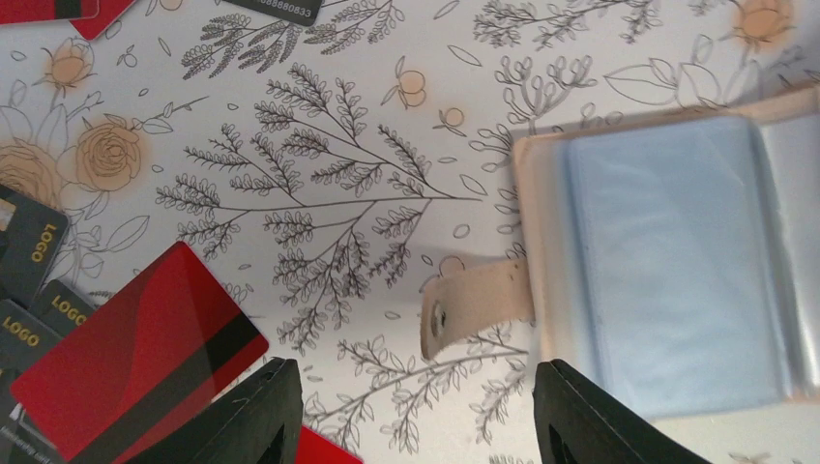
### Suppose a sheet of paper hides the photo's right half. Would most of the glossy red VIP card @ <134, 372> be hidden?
No.

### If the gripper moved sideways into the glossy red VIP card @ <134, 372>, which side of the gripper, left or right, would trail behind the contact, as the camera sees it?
Right.

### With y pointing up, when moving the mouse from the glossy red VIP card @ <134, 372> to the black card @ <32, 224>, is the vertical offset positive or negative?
Positive.

